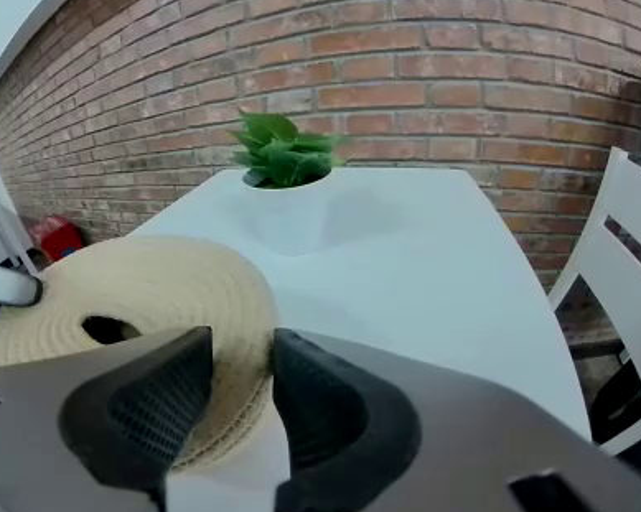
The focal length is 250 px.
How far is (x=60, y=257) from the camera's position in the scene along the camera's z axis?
861 mm

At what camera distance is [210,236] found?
355 millimetres

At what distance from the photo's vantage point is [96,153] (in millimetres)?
660

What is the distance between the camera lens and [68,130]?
1.993ft

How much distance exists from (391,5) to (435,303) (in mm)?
538

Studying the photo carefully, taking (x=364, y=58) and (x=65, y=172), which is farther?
(x=65, y=172)

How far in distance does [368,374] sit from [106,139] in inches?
41.19

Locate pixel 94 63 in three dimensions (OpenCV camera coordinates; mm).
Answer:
(-706, -635, 441)

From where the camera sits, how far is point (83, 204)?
85.2cm

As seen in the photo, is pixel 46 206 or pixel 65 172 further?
pixel 46 206

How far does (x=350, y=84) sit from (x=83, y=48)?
909 millimetres

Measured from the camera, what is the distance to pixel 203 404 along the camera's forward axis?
0.096 metres

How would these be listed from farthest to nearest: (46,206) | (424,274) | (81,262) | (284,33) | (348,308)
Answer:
(46,206) → (284,33) → (424,274) → (348,308) → (81,262)

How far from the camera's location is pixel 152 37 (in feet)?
1.338

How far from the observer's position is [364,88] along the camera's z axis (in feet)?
1.557

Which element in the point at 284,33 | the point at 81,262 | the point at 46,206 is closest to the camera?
the point at 81,262

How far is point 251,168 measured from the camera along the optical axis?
26.9 cm

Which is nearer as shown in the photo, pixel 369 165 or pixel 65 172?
pixel 369 165

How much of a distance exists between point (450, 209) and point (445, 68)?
1.004ft

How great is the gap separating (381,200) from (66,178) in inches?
55.07

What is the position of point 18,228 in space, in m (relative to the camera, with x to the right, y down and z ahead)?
(-2.770, -0.130, 1.243)

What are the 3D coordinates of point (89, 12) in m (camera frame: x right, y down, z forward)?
(-0.673, -0.776, 0.327)

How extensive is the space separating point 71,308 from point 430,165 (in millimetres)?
654
